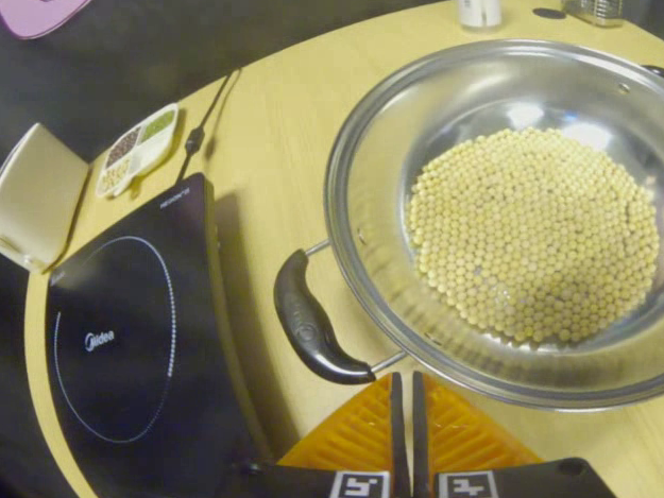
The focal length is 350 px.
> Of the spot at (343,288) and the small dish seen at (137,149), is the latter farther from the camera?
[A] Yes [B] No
A
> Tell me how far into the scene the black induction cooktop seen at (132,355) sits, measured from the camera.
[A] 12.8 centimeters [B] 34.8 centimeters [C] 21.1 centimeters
C
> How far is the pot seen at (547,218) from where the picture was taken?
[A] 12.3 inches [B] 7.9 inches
B
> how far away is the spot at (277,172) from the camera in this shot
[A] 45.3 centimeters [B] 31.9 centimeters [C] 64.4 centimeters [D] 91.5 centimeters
B
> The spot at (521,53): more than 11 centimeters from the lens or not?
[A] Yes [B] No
A
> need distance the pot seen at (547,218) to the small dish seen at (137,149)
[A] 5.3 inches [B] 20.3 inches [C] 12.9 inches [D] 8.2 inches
B
